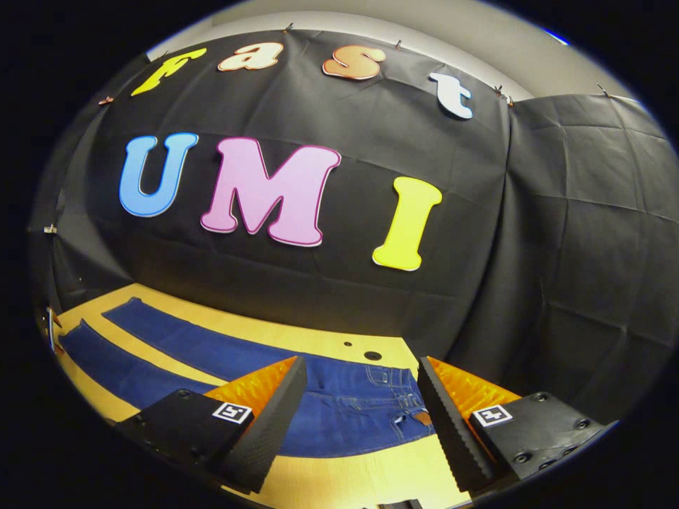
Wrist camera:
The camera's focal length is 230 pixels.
| sensor-to-jeans at (345,417) distance (cm) | 32.4 |
| the waist at (402,396) depth (from camera) (cm) | 40.9 |
| range to pixel (528,136) (cm) | 52.1 |
| camera proximity pixel (503,370) vs pixel (460,414) | pixel (460,414) |
| pixel (419,191) depth (from camera) (cm) | 58.9 |
| point-to-point distance the jeans at (345,417)–pixel (503,370) (cm) | 65.3 |
| pixel (431,317) depth from viewpoint (cm) | 73.0 |
| pixel (267,326) z-depth (cm) | 64.7 |
